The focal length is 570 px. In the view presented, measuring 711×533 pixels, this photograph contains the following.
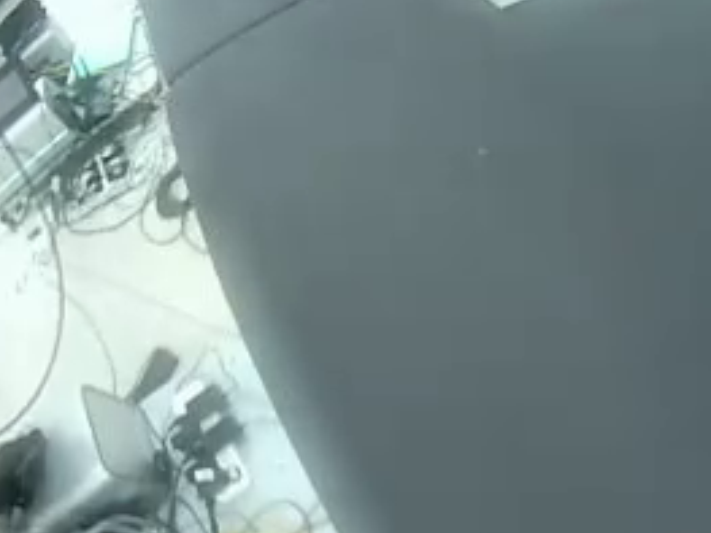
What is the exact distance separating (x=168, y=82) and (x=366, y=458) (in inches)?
22.08

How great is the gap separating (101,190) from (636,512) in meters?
1.899

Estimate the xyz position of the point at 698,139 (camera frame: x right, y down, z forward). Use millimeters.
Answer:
(307, -131, 452)

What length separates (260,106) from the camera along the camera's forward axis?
24.69 inches

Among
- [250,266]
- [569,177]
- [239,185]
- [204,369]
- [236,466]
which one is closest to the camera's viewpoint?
[569,177]

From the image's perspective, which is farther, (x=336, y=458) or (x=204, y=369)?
(x=204, y=369)

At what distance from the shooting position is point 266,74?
0.652 metres

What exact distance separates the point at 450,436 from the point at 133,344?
1316 millimetres

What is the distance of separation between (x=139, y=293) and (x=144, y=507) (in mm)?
668

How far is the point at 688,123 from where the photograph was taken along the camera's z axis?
0.463 meters

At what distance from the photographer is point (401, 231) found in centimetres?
49.5

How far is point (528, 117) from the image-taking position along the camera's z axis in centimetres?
51.3

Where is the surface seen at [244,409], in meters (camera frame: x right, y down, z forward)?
(-0.242, 0.295, 1.178)

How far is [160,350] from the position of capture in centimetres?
145.8

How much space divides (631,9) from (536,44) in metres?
0.129

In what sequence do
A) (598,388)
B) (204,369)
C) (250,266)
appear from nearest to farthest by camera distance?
(598,388) → (250,266) → (204,369)

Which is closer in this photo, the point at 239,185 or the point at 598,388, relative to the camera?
the point at 598,388

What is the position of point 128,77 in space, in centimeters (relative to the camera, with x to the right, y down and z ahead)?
(-86.9, -73.1, 196.0)

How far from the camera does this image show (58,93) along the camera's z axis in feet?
6.195

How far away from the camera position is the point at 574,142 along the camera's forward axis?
0.486 m

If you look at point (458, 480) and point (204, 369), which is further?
point (204, 369)

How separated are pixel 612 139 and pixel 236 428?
0.945 metres

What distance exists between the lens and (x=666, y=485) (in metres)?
0.338
